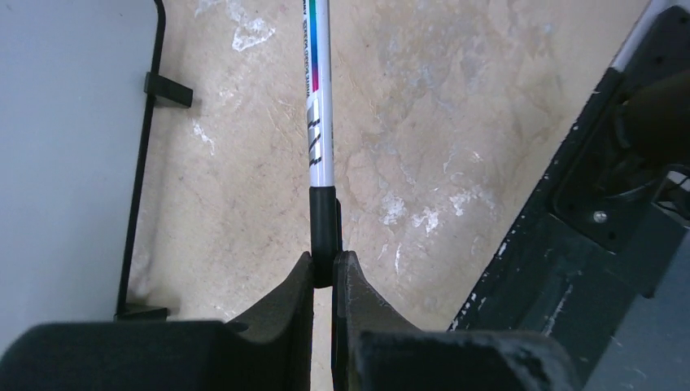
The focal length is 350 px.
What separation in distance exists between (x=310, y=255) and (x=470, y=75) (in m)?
0.212

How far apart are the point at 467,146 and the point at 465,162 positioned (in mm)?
13

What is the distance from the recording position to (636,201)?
0.870 ft

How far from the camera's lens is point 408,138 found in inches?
10.44

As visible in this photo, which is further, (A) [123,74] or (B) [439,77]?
(B) [439,77]

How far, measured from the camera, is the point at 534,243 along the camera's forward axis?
269mm

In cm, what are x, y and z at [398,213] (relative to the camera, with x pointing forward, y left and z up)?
(26.2, -3.6, -1.1)

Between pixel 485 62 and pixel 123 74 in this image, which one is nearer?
pixel 123 74

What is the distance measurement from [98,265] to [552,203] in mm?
312

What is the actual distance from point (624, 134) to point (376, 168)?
0.623ft

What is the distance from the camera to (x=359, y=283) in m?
0.105

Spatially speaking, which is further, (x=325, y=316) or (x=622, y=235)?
(x=622, y=235)

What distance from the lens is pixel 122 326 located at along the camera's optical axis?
0.034 metres

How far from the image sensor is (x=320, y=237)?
0.134m

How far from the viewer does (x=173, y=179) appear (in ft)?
0.809

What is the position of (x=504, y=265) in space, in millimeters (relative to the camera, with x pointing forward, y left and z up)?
(267, -119, -51)

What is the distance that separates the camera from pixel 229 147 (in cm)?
25.1

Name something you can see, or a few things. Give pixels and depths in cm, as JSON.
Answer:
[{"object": "white marker", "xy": [319, 106], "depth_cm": 12.6}]
